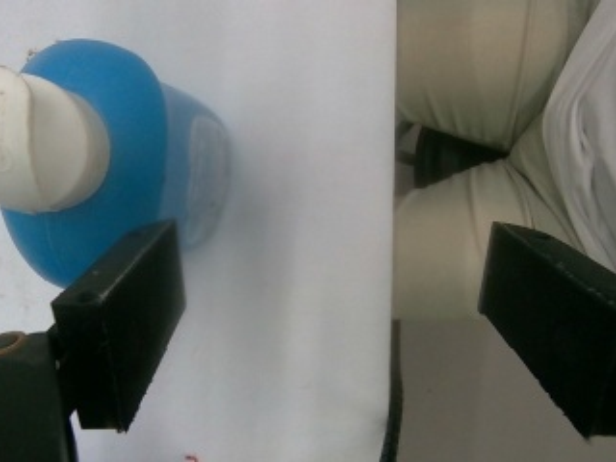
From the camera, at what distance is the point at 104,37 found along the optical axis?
271 mm

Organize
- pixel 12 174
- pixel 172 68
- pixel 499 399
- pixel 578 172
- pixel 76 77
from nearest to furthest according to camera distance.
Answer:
pixel 12 174 < pixel 76 77 < pixel 172 68 < pixel 578 172 < pixel 499 399

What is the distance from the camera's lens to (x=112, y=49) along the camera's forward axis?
0.128m

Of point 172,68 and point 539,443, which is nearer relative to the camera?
point 172,68

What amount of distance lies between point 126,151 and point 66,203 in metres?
0.023

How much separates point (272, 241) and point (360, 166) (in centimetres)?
8.0

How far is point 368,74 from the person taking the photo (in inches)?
11.13

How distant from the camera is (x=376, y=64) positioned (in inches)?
11.11

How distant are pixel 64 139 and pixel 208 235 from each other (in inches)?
7.67

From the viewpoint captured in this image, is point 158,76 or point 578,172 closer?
point 158,76

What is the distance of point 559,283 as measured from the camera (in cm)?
8.1

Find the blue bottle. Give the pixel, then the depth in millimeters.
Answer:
[114, 183], 115 millimeters

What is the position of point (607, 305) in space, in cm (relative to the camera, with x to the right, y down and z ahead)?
(5.0, 1.2, 7.1)

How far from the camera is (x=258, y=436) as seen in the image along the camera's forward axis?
0.307m

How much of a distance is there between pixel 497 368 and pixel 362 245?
89.6 centimetres

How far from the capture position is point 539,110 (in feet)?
1.405

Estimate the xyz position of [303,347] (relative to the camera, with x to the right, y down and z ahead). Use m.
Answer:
(-0.004, 0.084, 0.301)

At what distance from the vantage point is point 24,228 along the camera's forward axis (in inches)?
4.39
